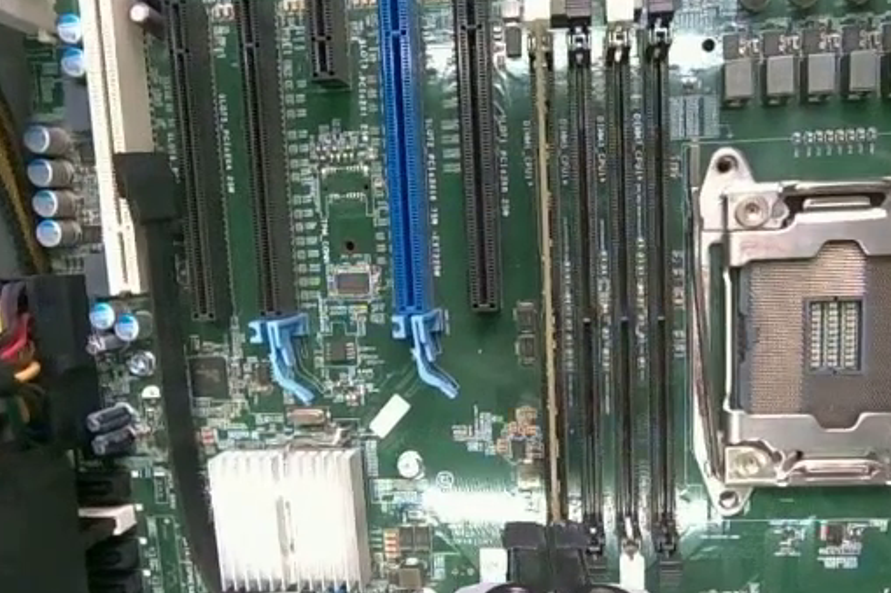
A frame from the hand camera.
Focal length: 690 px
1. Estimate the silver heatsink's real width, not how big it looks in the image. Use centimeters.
4.5
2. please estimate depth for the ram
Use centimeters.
19.3
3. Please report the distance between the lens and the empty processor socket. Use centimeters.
19.1
